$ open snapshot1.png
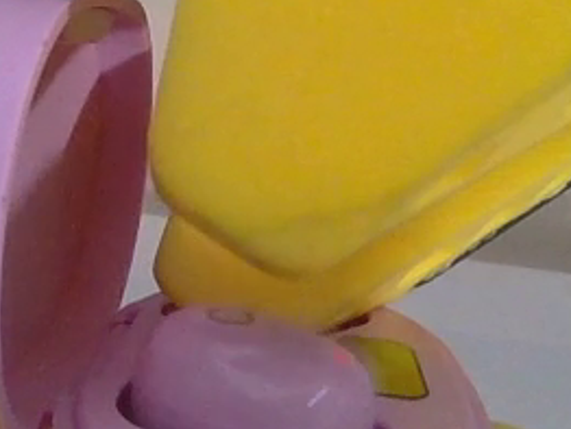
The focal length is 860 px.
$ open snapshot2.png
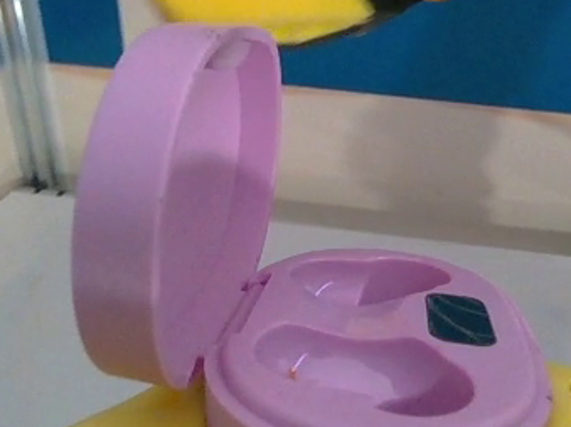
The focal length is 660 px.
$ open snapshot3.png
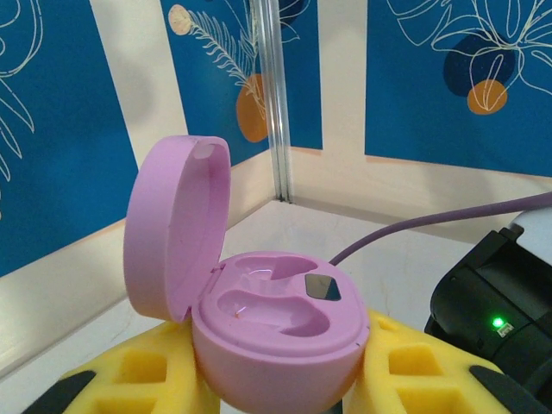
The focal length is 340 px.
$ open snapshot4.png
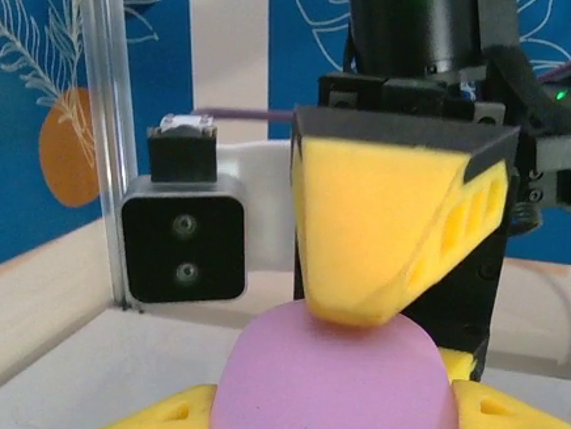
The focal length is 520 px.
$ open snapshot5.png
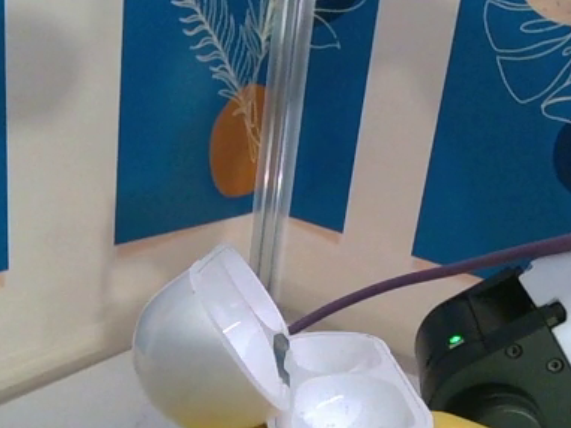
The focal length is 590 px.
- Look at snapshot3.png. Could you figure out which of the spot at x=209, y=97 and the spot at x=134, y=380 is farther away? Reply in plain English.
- The spot at x=209, y=97.
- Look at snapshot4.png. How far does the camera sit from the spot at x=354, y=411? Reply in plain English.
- The camera is 7.3 centimeters from the spot at x=354, y=411.
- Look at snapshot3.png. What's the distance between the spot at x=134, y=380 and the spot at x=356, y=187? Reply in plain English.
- It's about 80.2 centimeters.
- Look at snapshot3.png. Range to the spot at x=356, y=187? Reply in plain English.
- Looks like 83.4 centimeters.
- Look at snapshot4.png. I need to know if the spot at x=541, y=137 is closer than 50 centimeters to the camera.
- Yes
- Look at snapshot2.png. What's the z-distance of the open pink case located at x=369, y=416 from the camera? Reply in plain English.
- Around 6.2 centimeters.
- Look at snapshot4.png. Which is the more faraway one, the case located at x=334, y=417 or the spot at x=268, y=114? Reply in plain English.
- The spot at x=268, y=114.
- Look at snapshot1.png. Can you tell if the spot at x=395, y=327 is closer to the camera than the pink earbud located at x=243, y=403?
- No
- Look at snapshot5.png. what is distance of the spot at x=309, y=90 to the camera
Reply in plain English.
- 85.6 centimeters, roughly.
